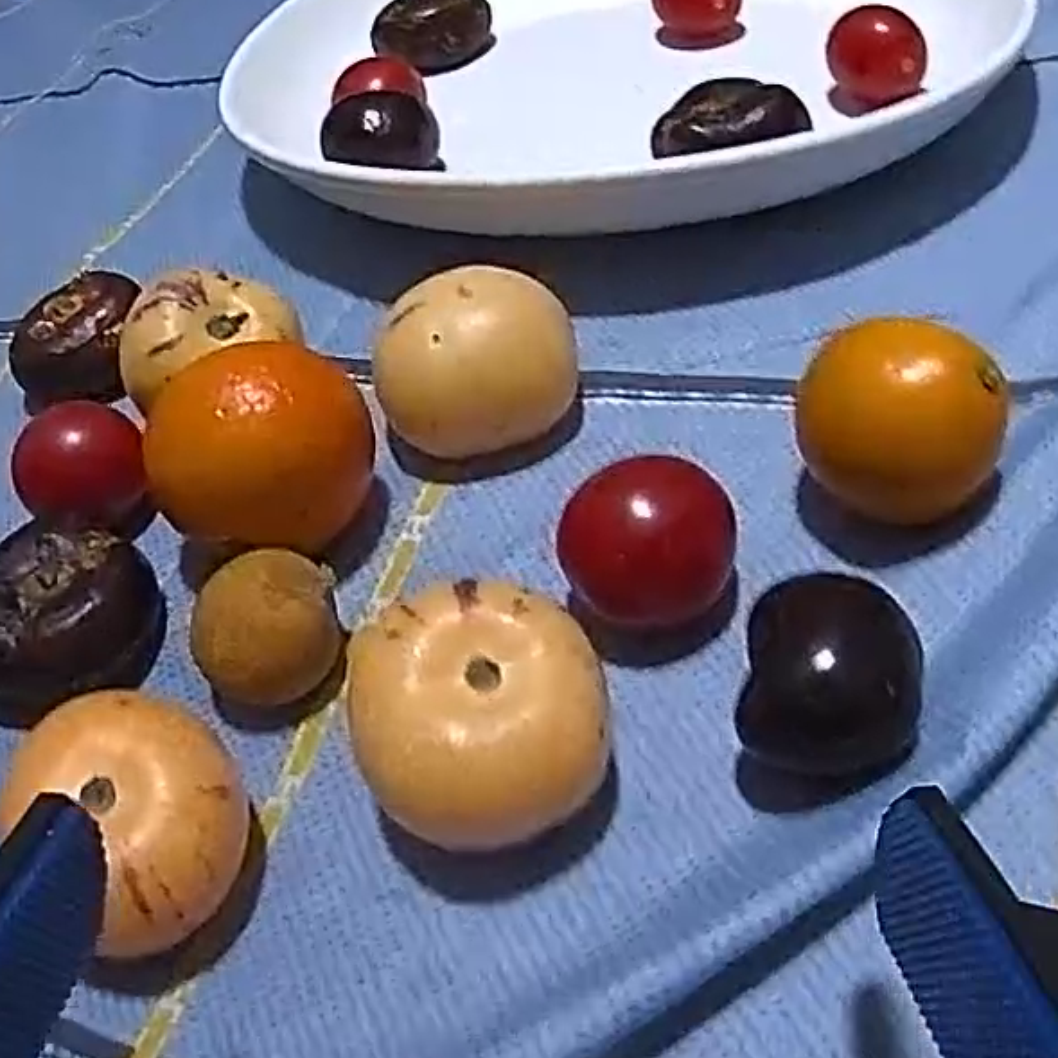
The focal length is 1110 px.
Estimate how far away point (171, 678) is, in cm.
21.0
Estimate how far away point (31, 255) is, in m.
0.355
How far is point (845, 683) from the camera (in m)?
0.151
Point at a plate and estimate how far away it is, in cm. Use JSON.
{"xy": [848, 166], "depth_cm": 24.0}
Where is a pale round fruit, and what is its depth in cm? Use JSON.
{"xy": [480, 714], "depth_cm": 15.5}
